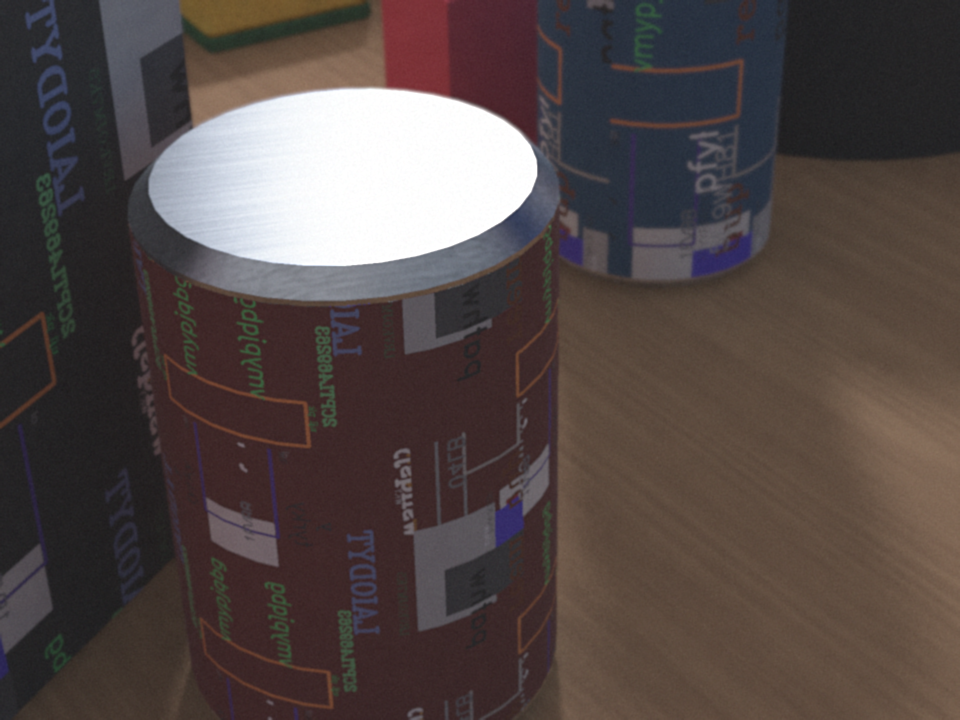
### How much distance separates the camera from the can at <357, 404>? Report lengths in inches. Roughly is fine.
11 inches

### How far is point <443, 59> located from the can at <357, 404>? Report lengths in inches. Roughly is fine.
10 inches

### how much farther is point <227, 49> compared to point <403, 336>
Report lengths in inches. Roughly is fine.
14 inches

### point <952, 79> further from lens than point <185, 0>
Yes or no?
No

### How far does the camera sit from point <903, 129>? Report lengths in inches. Roughly is fine.
21 inches

### please estimate depth for point <443, 59>
Report lengths in inches. Roughly is fine.
20 inches

### Say the depth of point <25, 314>. Report lengths in inches. Roughly is fine.
13 inches

